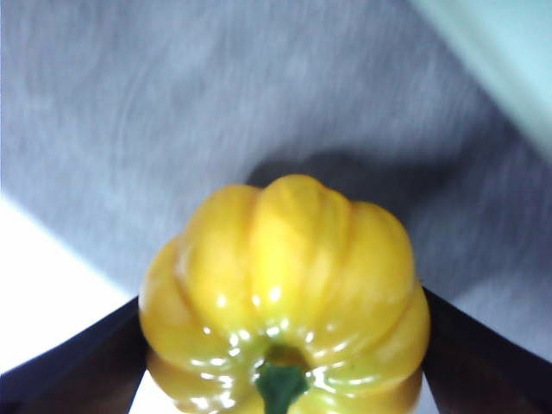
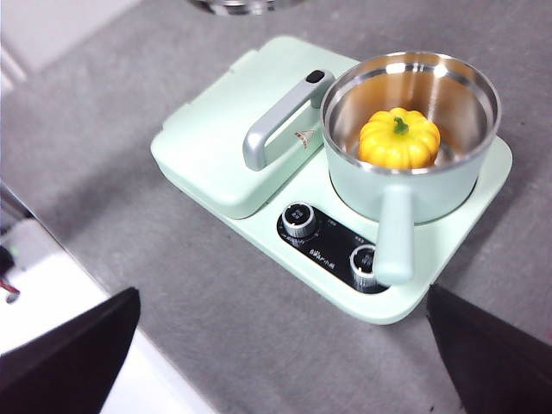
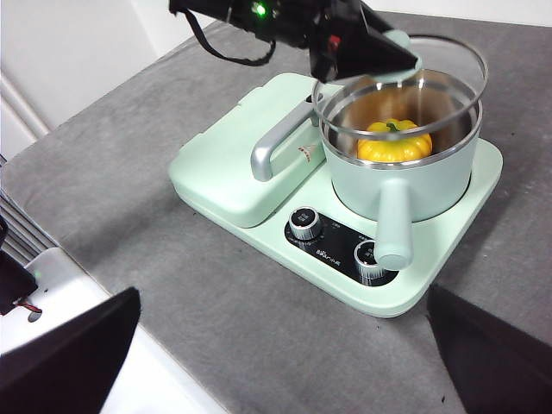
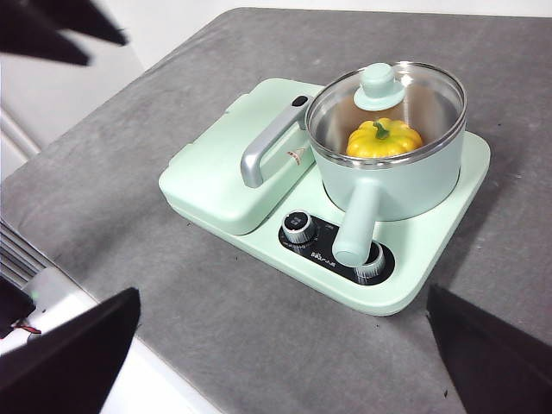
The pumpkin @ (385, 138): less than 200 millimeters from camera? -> Nope
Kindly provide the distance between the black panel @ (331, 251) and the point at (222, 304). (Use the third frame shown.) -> 149 millimeters
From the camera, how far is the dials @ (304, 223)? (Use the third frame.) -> 412 millimeters
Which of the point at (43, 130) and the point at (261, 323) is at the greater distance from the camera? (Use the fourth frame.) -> The point at (43, 130)
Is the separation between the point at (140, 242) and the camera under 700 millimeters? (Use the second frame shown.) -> Yep
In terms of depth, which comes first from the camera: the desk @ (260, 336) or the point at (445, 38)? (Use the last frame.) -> The desk @ (260, 336)
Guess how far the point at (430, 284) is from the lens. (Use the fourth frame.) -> 412 millimeters
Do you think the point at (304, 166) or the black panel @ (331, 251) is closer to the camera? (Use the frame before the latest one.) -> The black panel @ (331, 251)
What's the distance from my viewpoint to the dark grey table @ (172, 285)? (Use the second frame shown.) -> 459 millimeters
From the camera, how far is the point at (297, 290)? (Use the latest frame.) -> 450 millimeters
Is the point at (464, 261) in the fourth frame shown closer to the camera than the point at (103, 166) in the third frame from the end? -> Yep
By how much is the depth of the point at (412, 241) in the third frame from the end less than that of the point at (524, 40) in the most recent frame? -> 323 millimeters
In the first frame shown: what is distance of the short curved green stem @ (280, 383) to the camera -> 78 millimeters
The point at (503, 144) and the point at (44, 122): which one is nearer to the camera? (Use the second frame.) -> The point at (503, 144)
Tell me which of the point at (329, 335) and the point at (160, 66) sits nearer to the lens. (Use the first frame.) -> The point at (329, 335)
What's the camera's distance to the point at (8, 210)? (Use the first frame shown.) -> 151 millimeters
